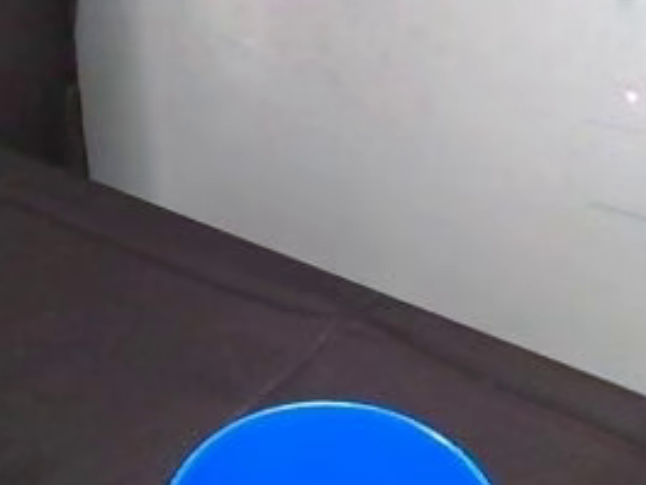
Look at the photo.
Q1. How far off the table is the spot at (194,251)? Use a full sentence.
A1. Measured up from the table, the spot at (194,251) is at 0.0 cm.

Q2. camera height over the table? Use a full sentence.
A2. The lens's height over the table is 30.5 cm.

